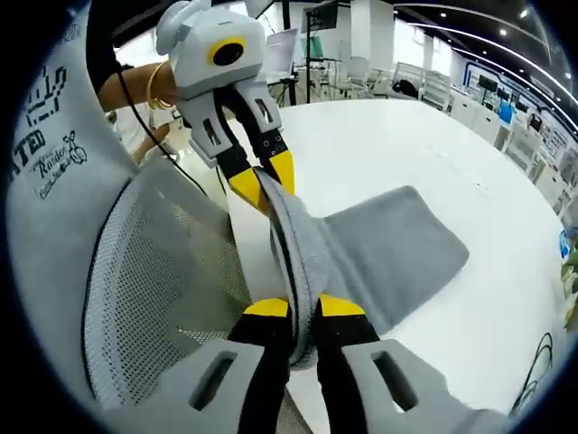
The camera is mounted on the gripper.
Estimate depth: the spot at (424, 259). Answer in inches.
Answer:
Looks like 9.3 inches.
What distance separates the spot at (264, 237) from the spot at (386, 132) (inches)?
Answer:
Close to 19.5 inches.
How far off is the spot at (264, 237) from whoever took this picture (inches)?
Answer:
Somewhere near 11.3 inches.
